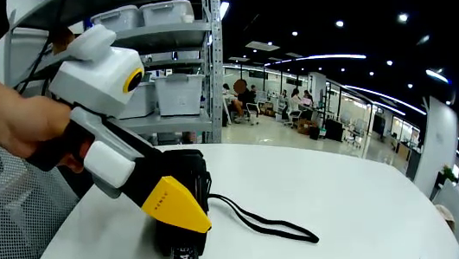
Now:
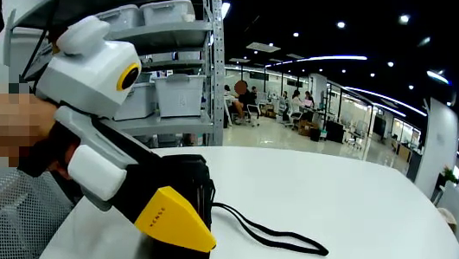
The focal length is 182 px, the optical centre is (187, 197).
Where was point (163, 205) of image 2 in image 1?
[166, 191]
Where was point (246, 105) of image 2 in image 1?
[246, 103]
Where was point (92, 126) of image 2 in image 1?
[103, 125]
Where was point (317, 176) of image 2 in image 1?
[312, 171]
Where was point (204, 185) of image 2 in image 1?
[201, 176]
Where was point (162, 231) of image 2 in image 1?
[164, 213]
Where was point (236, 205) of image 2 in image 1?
[231, 196]
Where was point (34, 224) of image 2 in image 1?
[40, 218]
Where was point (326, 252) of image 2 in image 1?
[317, 239]
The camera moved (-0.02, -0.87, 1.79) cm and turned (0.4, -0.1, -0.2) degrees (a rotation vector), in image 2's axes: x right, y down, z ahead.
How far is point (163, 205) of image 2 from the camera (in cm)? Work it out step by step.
Same point in image 1: (166, 191)
Lens distortion: small
Corrected for the turn = (166, 191) rotated by (-0.4, 0.1, 0.2) degrees = (166, 192)
Parallax in y = 192 - 205 = -13 px
Pixels from centre = 192 - 197 = -5 px
Depth = (focal length · move down - pixels from centre · move ahead) / parallax = (182 · (-0.87) - (-5) · 1.79) / (-13) = (-158.34 - (-8.95)) / (-13) = -149.39 / (-13) = 11.5 cm
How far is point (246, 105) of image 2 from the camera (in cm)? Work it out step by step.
Same point in image 1: (246, 103)
Lens distortion: too large to triangulate
Depth by eye ≈ 424.8 cm
